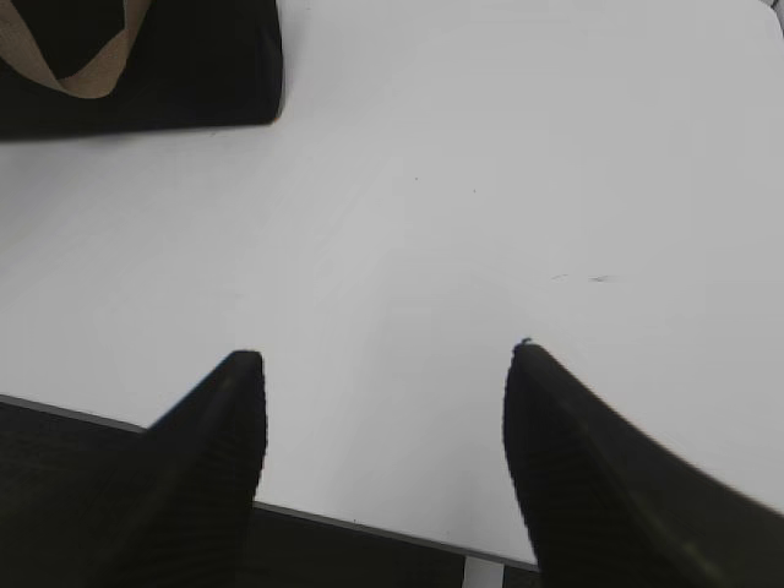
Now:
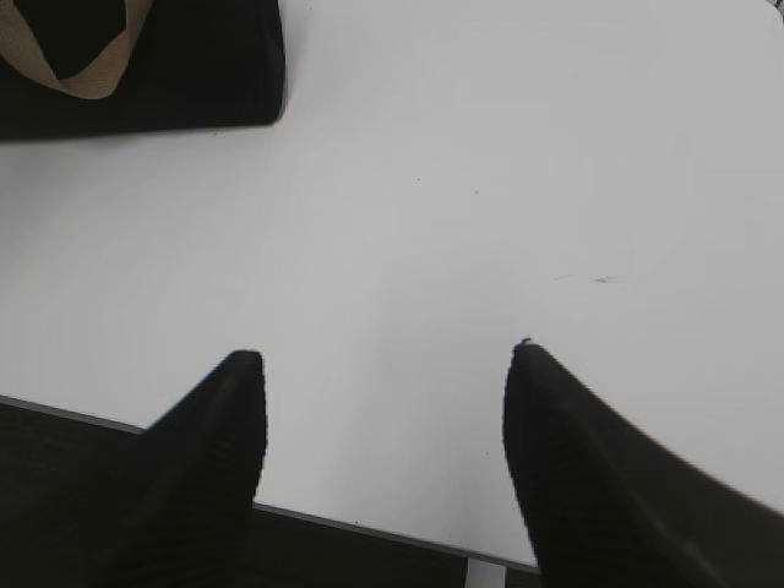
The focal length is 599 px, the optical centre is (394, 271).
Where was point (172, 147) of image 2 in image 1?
[170, 147]
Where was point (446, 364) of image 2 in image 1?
[445, 363]
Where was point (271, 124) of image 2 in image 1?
[269, 123]
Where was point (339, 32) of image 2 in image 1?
[338, 31]
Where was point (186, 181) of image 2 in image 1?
[185, 181]
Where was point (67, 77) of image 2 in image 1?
[66, 77]
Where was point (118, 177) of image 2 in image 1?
[116, 176]
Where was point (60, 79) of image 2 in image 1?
[58, 78]
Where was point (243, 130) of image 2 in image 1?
[241, 129]
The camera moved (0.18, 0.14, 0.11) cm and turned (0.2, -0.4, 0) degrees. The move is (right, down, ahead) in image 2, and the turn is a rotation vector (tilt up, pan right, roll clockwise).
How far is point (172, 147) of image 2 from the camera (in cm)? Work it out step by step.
Match in image 1: (170, 147)
Lens distortion: small
Without the rotation = (170, 147) rotated by (-0.2, 0.4, 0) degrees = (175, 149)
Shift in x = 175 − 172 = 3 px, too small to triangulate
Estimated depth ≈ 41.9 cm
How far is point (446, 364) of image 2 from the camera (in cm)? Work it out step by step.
Match in image 1: (445, 363)
Lens distortion: small
Without the rotation = (445, 363) rotated by (-0.2, 0.4, 0) degrees = (449, 365)
Shift in x = 449 − 446 = 3 px, too small to triangulate
Estimated depth ≈ 33.7 cm
